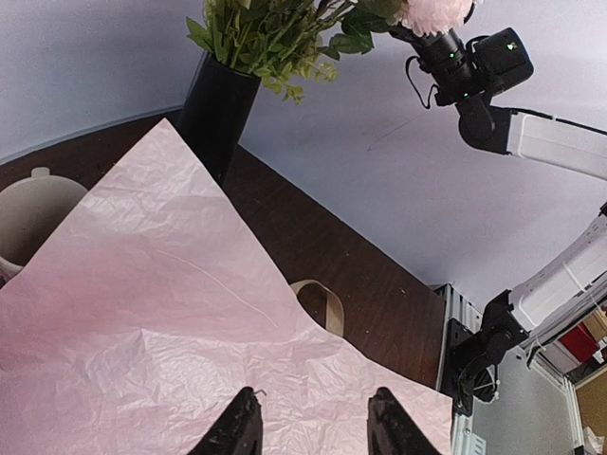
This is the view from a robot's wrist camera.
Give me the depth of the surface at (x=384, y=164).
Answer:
60.2 cm
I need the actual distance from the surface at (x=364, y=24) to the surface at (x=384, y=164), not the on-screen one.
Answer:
33.6 cm
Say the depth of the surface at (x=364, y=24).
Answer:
28.9 cm
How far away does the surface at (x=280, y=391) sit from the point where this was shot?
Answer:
31.3 cm
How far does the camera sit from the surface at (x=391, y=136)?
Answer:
57.2 cm
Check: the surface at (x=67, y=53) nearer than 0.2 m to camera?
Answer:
No
